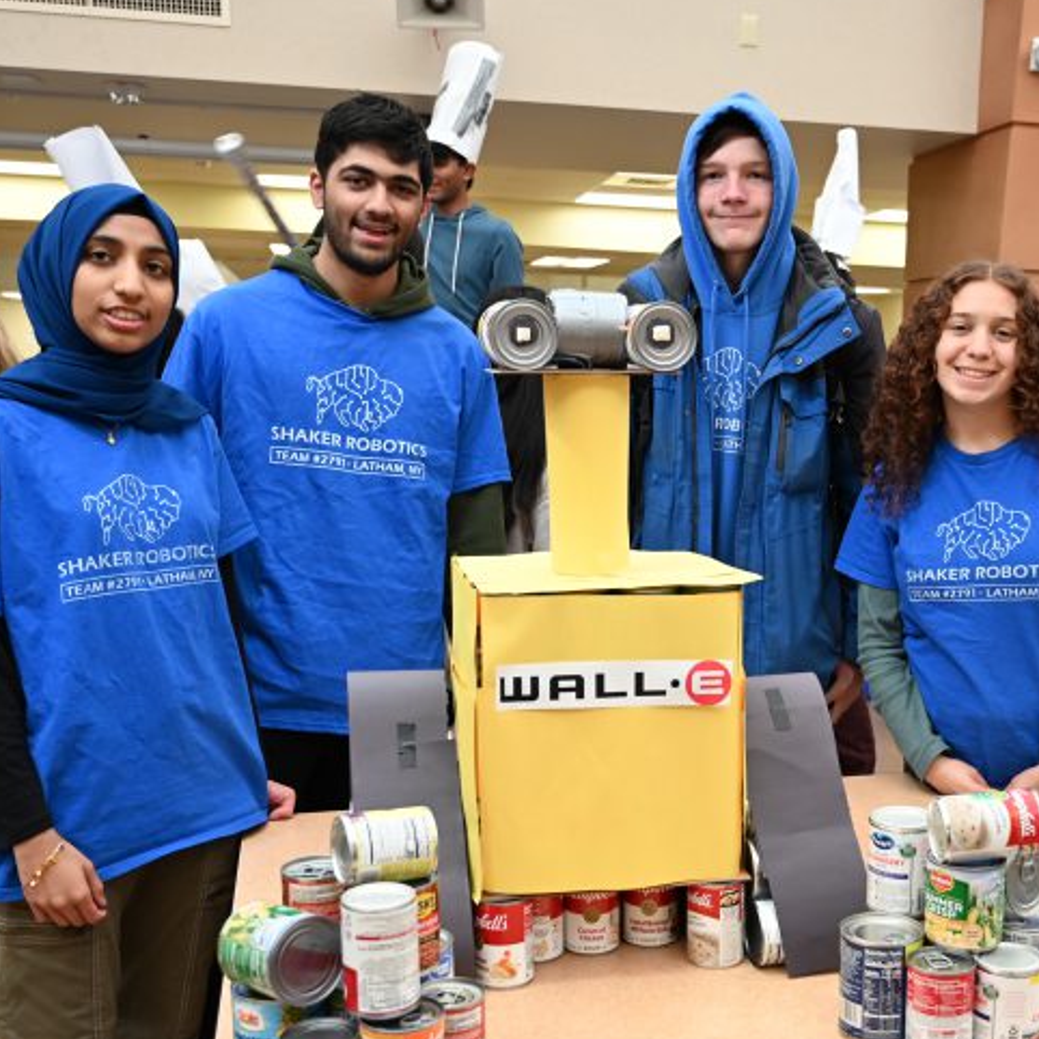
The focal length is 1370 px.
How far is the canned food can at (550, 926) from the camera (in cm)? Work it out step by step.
Edges: (546, 895), (549, 962)
Actual span ~ 7.5 cm
Span in the image = sqrt((549 - 546)**2 + (962 - 895)**2) = 67 px
Distance from the camera = focal length * actual span / span in the image = 1370 * 7.5 / 67 = 153.4 cm
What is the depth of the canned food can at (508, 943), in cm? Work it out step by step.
Edges: (502, 897), (505, 989)
Actual span ~ 9.8 cm
Span in the image = sqrt((505 - 502)**2 + (989 - 897)**2) = 92 px
Distance from the camera = focal length * actual span / span in the image = 1370 * 9.8 / 92 = 145.9 cm
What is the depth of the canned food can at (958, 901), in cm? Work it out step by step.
Edges: (963, 862), (963, 952)
Actual span ~ 8.9 cm
Span in the image = 952 - 862 = 90 px
Distance from the camera = focal length * actual span / span in the image = 1370 * 8.9 / 90 = 135.5 cm
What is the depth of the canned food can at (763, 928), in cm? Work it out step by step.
Edges: (759, 898), (768, 968)
Actual span ~ 7.9 cm
Span in the image = sqrt((768 - 759)**2 + (968 - 898)**2) = 71 px
Distance from the camera = focal length * actual span / span in the image = 1370 * 7.9 / 71 = 152.4 cm
